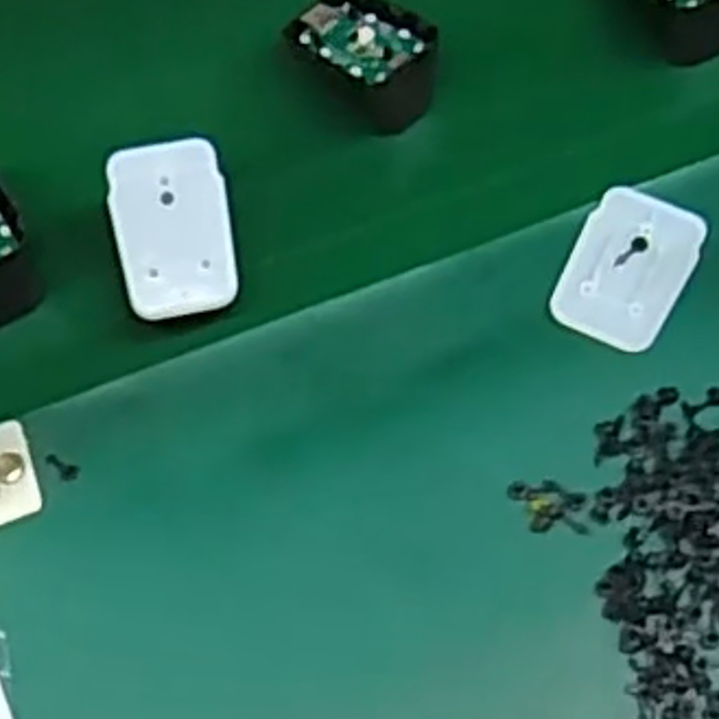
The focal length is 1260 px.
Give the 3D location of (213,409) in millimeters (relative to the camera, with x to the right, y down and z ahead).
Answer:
(-56, 19, 484)

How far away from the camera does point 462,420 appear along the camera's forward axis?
1.558ft

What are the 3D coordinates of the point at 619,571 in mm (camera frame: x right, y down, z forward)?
(93, 76, 446)

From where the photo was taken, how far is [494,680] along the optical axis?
442mm

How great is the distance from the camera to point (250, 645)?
45.2 cm

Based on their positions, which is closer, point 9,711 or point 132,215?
point 9,711

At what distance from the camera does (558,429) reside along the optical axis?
0.470 m

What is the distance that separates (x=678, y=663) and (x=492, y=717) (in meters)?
0.067

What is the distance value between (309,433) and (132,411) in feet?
0.229

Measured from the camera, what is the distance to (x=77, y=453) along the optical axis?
47.9cm

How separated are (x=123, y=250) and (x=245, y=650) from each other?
0.161m

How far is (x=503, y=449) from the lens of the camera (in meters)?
0.469

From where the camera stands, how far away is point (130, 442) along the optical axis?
48.1 cm

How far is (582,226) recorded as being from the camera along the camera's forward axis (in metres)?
0.508

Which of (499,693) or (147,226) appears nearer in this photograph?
(499,693)

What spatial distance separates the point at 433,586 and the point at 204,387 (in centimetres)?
11.8

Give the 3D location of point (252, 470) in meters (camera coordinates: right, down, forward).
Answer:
(-0.040, 0.042, 0.474)

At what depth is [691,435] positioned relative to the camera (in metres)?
0.466

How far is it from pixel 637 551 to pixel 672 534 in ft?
0.046

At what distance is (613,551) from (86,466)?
199 mm
